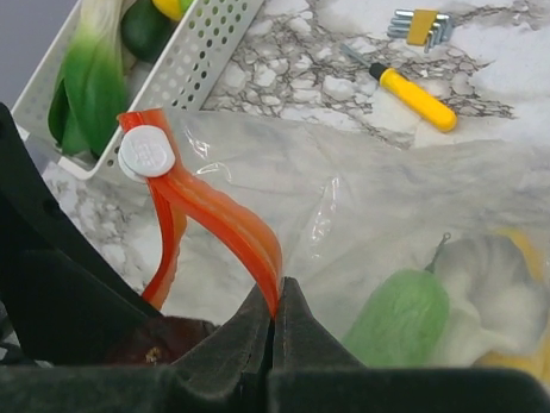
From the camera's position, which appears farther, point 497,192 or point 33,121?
point 33,121

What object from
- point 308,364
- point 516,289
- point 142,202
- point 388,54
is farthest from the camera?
point 142,202

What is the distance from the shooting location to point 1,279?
17.1 centimetres

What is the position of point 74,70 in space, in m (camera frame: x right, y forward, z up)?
(-0.222, 0.533, 0.150)

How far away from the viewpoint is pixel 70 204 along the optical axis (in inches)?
23.97

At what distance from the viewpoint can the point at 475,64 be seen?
0.395 meters

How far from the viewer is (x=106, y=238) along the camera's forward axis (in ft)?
1.815

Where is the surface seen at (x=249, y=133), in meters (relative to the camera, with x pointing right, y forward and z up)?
(-0.026, 0.484, 0.074)

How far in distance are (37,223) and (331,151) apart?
303 mm

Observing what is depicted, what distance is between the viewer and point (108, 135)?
21.82 inches

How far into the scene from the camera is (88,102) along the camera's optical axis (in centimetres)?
53.6

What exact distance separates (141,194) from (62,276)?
39.6 cm

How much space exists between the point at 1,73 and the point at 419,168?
1.839ft

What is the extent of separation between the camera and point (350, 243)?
38.3cm

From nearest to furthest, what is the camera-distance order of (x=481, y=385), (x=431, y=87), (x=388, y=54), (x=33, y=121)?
(x=481, y=385), (x=431, y=87), (x=388, y=54), (x=33, y=121)

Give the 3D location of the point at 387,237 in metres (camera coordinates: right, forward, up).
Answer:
(0.090, 0.368, -0.025)

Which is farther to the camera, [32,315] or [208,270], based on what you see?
[208,270]

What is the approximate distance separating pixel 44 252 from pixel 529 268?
10.82 inches

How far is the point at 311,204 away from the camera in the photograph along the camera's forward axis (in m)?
0.408

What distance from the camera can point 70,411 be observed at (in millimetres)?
32

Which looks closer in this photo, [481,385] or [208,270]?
[481,385]

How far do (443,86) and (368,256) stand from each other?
165mm

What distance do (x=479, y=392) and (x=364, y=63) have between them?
452 millimetres
